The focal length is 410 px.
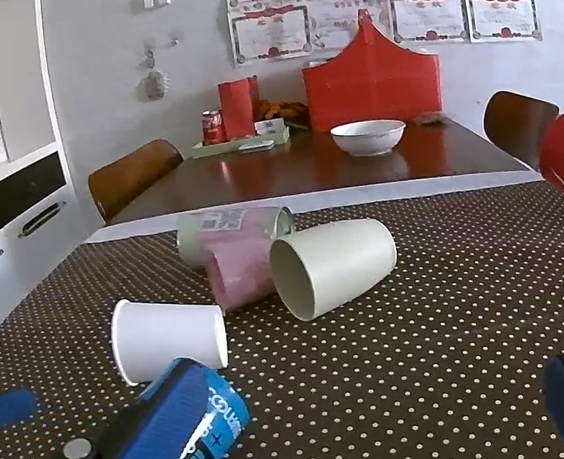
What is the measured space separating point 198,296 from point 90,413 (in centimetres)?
18.8

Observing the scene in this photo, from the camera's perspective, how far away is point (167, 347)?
310 mm

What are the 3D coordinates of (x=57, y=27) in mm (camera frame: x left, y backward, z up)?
(976, -1384, 809)

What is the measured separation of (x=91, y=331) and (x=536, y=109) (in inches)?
41.59

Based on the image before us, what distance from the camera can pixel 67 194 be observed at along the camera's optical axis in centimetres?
161.5

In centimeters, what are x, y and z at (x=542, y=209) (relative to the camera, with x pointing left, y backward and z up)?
(-35.0, -48.1, 3.1)

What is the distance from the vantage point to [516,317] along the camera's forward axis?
30.8 cm

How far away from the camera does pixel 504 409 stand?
0.228 m

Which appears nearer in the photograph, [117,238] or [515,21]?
[117,238]

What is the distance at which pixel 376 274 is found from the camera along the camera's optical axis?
0.376 metres

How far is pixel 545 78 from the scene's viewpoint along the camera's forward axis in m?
1.228

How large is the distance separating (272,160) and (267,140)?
0.643 feet

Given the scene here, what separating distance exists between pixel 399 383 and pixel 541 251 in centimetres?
24.4

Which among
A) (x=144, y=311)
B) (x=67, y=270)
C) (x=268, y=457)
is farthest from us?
(x=67, y=270)

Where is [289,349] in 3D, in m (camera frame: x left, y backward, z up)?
(-0.004, -0.343, -0.101)

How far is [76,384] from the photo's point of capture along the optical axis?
13.74 inches

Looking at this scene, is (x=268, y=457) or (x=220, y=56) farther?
(x=220, y=56)

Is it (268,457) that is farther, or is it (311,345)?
(311,345)

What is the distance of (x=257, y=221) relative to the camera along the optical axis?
1.516 ft

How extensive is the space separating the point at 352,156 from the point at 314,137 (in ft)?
0.946

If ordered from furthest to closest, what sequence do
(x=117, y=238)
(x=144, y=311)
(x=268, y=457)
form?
(x=117, y=238)
(x=144, y=311)
(x=268, y=457)

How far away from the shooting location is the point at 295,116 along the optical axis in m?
1.304

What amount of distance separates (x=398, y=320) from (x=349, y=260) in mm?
69
